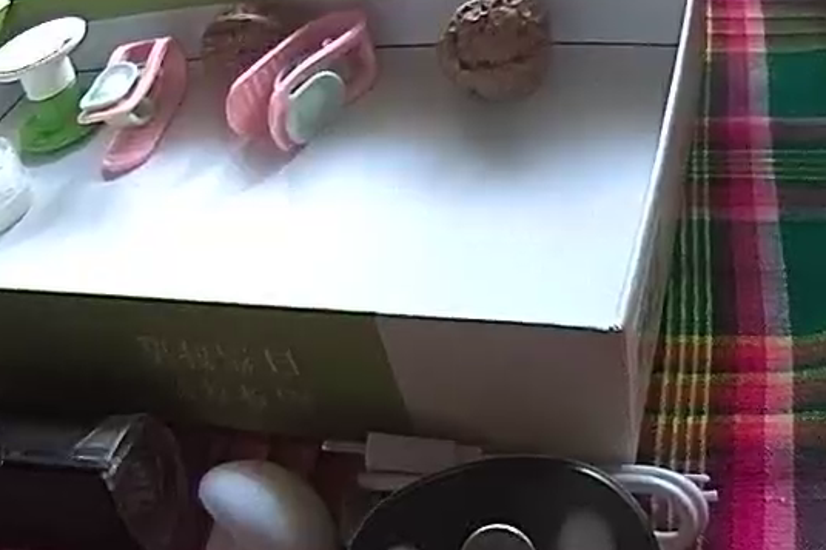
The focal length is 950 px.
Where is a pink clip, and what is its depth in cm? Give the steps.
Pixel: (324, 67)
Edge pixels: (240, 136), (367, 30)
Apparent size = √((367 − 240)² + (136 − 30)²) = 165 px
Physical size ≈ 4.5 cm
Distance from the camera = focal length × physical size ÷ apparent size = 950 × 4.5 ÷ 165 = 25.9 cm
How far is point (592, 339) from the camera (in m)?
0.13
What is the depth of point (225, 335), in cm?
15.1
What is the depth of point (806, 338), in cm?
17.6
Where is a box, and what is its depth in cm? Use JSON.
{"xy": [452, 268], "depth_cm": 20.0}
